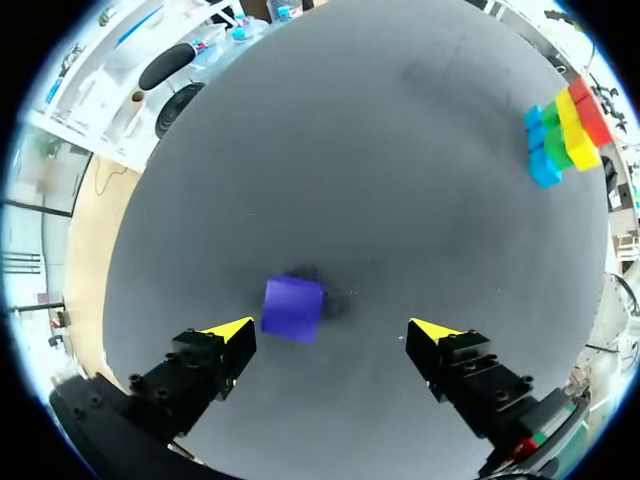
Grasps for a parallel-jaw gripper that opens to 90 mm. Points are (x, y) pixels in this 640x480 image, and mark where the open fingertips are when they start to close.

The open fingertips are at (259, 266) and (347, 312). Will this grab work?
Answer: Yes

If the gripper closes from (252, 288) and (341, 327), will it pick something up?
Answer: Yes

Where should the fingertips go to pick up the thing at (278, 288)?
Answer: [[258, 293], [339, 313]]

